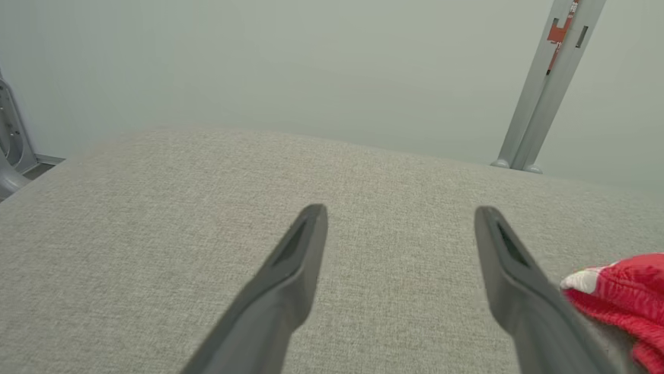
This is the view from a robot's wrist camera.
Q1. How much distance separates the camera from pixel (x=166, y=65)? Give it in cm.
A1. approx. 72.0 centimetres

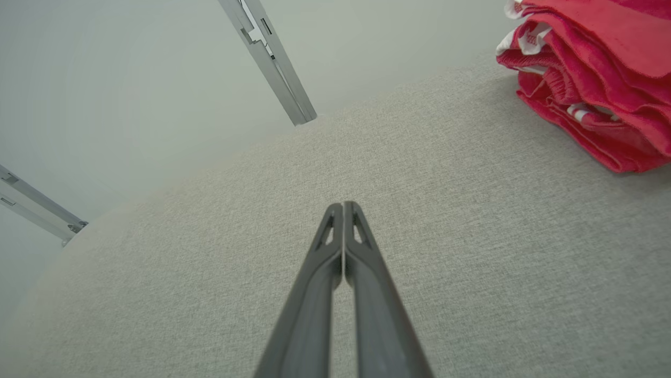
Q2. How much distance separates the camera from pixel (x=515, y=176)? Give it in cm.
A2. approx. 20.2 centimetres

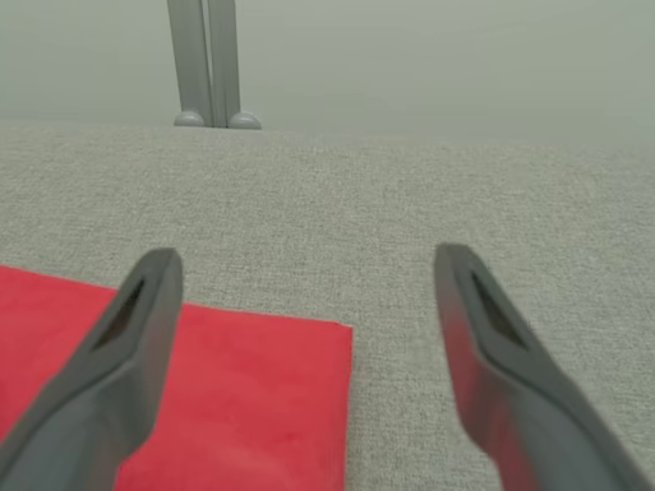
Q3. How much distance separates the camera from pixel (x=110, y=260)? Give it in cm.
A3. approx. 31.0 centimetres

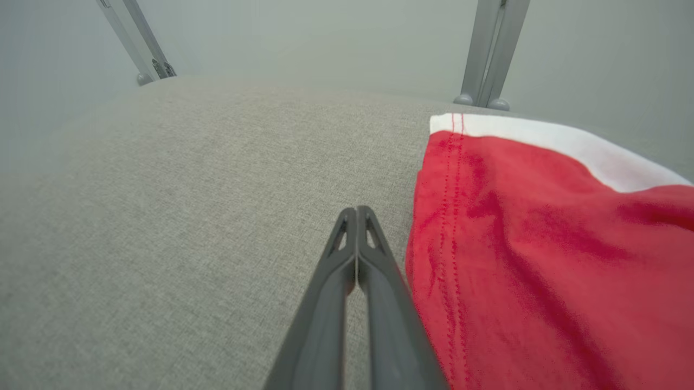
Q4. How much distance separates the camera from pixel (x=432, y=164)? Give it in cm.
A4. approx. 13.5 centimetres

